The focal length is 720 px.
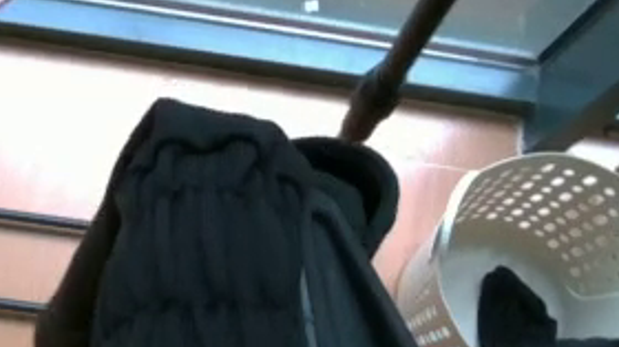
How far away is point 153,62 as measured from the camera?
1.353 metres

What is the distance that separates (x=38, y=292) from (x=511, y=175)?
794mm

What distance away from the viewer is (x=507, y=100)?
144.3 cm

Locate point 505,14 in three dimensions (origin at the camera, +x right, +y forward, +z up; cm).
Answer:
(33.8, 134.2, 27.7)

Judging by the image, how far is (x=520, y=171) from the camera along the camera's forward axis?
1.139 meters

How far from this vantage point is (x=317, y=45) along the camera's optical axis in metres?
1.379

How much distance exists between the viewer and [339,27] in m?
1.391

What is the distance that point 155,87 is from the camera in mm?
1340

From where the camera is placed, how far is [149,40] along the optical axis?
1302mm

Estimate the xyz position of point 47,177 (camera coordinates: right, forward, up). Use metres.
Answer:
(-0.468, 1.236, -0.006)

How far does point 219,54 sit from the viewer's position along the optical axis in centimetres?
132.6

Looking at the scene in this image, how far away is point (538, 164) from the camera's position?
1.134 metres

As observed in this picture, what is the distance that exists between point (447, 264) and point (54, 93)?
791mm

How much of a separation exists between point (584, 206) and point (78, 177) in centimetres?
85.3

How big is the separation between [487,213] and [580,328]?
0.256 meters

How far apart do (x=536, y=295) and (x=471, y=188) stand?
372 millimetres

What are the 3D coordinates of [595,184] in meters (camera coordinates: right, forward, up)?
(0.435, 1.168, -0.020)

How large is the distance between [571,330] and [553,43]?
52.4 cm
